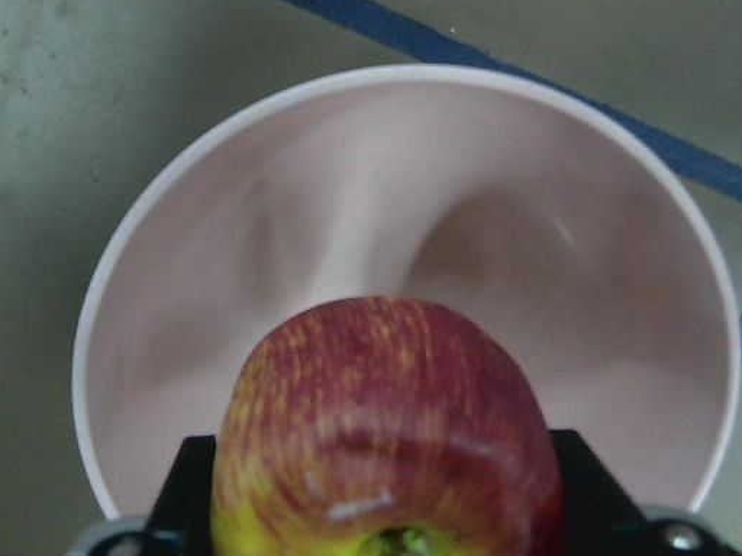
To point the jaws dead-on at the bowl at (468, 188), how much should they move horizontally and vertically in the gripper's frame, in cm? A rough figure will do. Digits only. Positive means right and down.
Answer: [3, -6]
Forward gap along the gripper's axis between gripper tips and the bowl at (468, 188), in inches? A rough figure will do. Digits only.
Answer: 2
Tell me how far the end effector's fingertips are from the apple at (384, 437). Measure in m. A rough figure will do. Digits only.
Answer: 0.05
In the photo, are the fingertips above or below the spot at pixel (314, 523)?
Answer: above
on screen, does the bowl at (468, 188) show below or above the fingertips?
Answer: above
